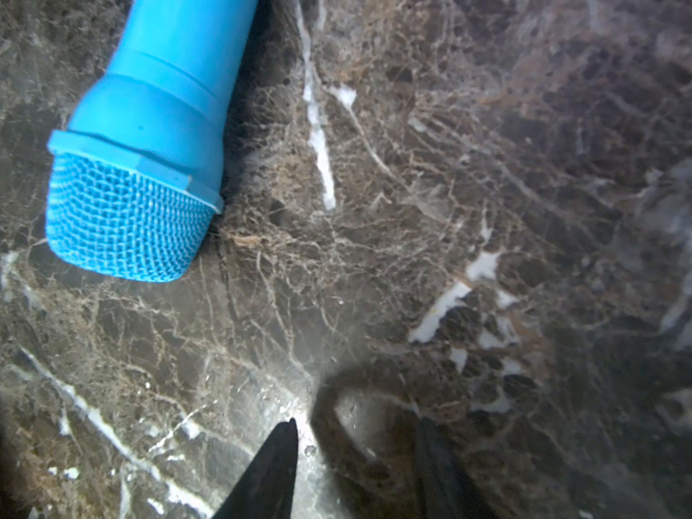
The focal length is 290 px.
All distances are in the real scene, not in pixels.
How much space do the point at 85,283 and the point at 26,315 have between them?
0.043 m

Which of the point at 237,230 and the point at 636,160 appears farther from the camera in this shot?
the point at 237,230

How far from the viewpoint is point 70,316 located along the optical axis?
0.143m

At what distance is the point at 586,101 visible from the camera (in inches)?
3.64

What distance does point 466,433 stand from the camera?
0.302 feet

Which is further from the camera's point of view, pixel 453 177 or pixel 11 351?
pixel 11 351

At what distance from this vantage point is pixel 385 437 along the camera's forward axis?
3.88 inches

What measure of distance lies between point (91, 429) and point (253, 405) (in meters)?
0.085

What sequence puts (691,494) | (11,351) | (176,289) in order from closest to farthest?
(691,494), (176,289), (11,351)

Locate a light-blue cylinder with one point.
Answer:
(142, 157)

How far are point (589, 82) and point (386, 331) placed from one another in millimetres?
100

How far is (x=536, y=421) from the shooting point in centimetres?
8.8

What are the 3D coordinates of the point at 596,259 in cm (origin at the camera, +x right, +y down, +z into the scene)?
(7.7, 0.0, 8.8)

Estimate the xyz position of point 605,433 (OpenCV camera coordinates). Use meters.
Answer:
(0.076, 0.048, 0.083)

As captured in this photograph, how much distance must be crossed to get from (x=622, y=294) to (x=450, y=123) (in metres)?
0.073

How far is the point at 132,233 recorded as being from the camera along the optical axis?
0.292ft

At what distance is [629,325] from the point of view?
0.084 meters

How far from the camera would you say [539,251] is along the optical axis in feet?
0.301
